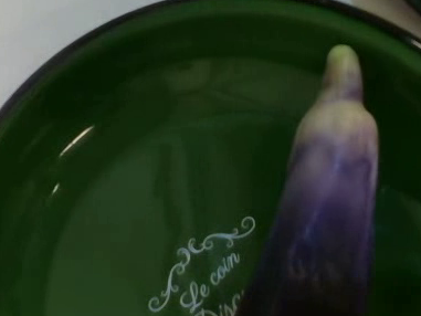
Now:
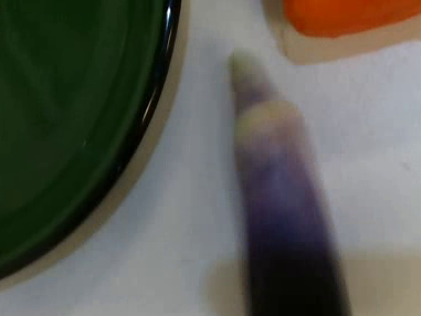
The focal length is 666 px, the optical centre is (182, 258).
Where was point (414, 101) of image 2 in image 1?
out of view
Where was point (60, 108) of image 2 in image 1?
out of view
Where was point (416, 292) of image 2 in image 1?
out of view
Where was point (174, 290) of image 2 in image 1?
out of view
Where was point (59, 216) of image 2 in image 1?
out of view
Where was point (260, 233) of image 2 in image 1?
out of view
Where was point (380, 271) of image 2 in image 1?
out of view
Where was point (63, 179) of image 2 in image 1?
out of view
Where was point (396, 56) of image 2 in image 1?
out of view
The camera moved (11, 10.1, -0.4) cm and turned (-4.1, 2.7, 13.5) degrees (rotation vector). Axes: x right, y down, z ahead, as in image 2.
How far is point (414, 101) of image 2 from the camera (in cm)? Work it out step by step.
In image 1: out of view, so can't triangulate
Depth ≈ 22.1 cm
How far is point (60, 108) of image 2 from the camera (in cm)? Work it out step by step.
In image 1: out of view, so can't triangulate
Depth ≈ 24.9 cm
